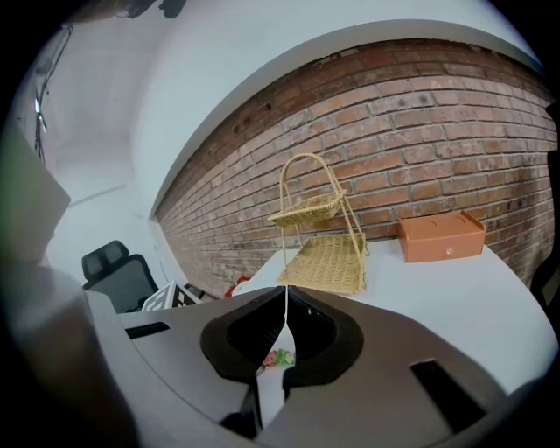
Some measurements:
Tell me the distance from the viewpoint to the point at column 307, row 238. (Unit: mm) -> 568 mm
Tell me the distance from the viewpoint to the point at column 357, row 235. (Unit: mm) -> 425 mm
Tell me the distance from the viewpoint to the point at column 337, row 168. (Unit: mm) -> 419 mm
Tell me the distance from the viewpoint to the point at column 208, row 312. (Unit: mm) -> 64 mm
